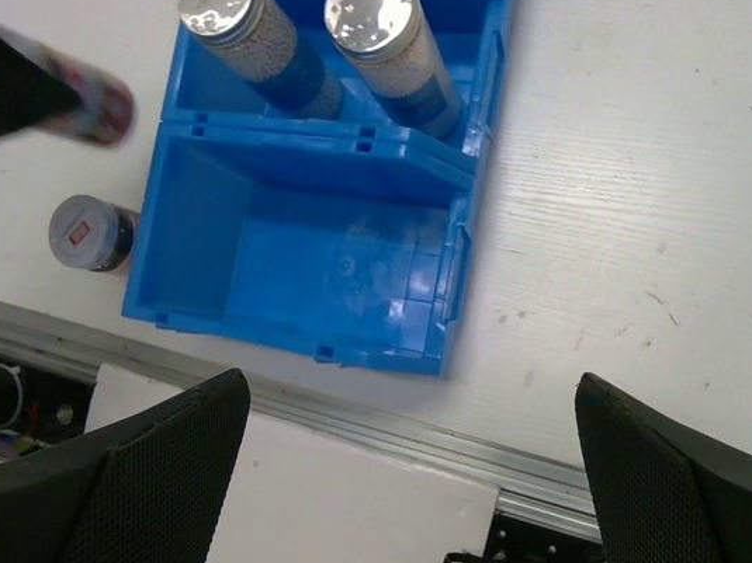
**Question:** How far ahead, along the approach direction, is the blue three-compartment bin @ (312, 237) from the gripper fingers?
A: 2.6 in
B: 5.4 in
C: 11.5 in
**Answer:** C

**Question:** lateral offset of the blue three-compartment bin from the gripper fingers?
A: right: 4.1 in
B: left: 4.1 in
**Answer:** B

